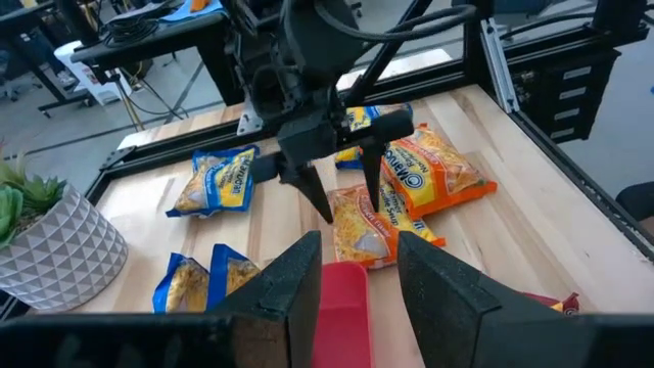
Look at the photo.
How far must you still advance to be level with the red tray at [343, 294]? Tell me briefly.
Roughly 0.174 m.
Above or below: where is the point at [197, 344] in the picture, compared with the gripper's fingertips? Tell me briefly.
In the picture, the point at [197, 344] is below the gripper's fingertips.
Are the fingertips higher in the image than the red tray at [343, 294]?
Yes.
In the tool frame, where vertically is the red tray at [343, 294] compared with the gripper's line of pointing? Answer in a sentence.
It's 0.155 m down.
